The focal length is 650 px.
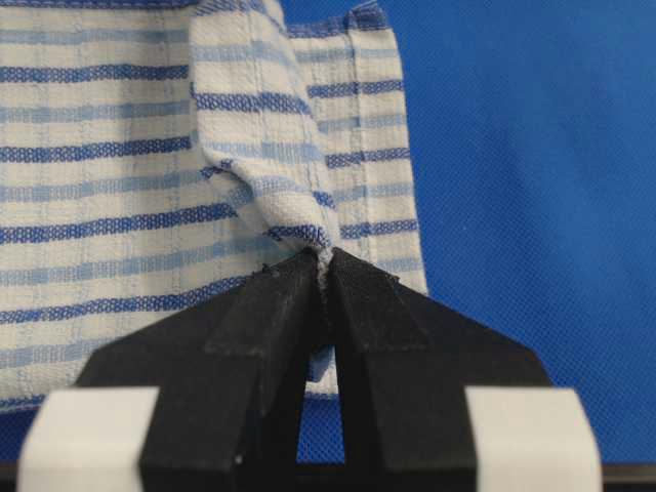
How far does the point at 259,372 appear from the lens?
0.085 metres

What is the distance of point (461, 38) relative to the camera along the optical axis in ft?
0.792

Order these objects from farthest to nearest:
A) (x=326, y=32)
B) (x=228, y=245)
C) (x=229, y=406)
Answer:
(x=326, y=32) > (x=228, y=245) > (x=229, y=406)

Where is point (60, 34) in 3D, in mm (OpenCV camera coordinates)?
(-84, -69, 215)

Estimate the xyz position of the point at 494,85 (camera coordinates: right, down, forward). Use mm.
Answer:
(64, -56, 234)

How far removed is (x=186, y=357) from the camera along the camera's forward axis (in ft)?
0.287

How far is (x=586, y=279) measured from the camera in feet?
0.689

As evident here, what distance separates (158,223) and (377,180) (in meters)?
0.072

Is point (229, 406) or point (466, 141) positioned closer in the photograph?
point (229, 406)

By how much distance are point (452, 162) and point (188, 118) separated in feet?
0.293

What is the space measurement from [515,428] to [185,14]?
187mm

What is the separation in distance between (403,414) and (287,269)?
0.212ft

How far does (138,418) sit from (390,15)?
0.676 feet

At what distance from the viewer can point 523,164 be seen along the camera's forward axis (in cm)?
22.4

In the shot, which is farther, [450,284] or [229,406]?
[450,284]

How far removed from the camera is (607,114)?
0.764 feet

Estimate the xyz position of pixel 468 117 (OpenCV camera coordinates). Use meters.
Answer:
(0.054, -0.044, 0.229)

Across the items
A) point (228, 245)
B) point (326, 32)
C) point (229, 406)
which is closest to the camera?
point (229, 406)

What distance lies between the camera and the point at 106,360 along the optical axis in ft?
0.274

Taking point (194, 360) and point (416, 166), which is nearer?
point (194, 360)

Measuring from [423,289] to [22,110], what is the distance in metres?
0.138

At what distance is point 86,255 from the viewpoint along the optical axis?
191mm

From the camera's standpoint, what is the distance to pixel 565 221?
21.7 centimetres
